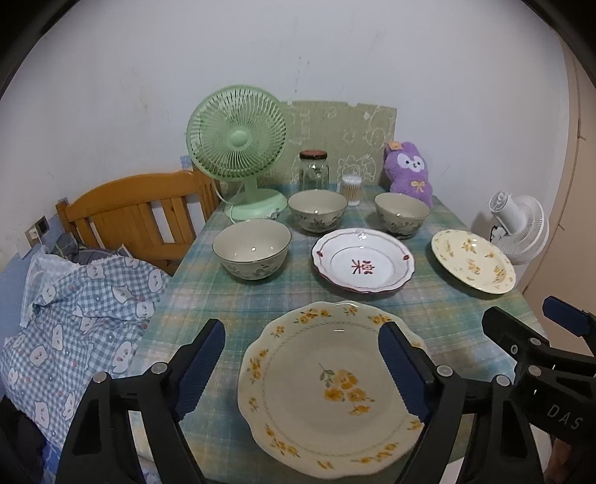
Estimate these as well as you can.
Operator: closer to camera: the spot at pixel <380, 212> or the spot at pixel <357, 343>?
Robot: the spot at pixel <357, 343>
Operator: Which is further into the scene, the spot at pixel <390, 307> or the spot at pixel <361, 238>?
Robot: the spot at pixel <361, 238>
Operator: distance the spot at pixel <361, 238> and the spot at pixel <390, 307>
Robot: 16.0 cm
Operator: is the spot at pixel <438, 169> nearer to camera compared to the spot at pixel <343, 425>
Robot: nope
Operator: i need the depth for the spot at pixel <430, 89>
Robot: 47.5 cm
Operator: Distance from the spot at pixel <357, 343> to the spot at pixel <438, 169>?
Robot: 69.2 cm
